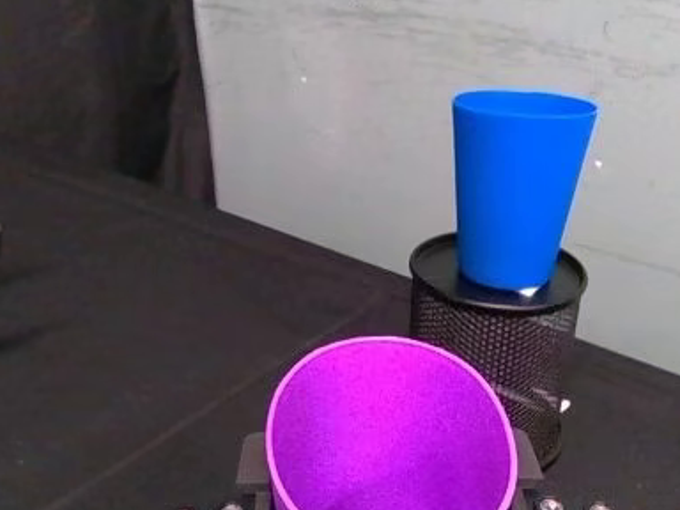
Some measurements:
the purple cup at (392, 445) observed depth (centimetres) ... 17.2
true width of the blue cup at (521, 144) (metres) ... 0.051
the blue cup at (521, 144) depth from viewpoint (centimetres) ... 28.6
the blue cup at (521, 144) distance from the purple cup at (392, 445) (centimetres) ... 15.8
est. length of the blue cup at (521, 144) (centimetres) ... 9.5
